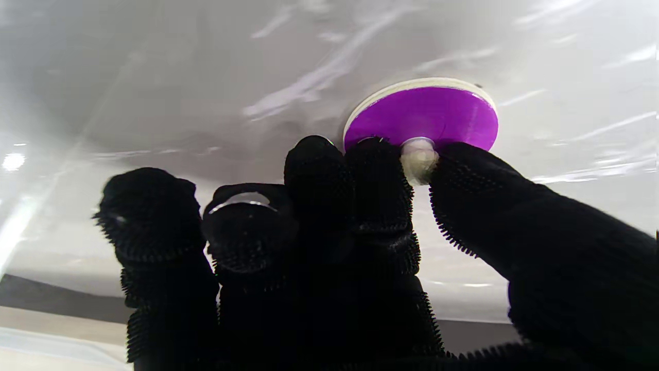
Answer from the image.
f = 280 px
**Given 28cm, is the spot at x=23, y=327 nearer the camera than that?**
no

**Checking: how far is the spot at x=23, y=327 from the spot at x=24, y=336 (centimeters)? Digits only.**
1.8

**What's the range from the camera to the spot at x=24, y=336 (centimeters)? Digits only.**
45.9

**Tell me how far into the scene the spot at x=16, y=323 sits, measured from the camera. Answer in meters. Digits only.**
0.471

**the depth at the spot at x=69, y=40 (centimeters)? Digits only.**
7.1

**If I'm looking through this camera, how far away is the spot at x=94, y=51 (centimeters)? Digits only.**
7.3

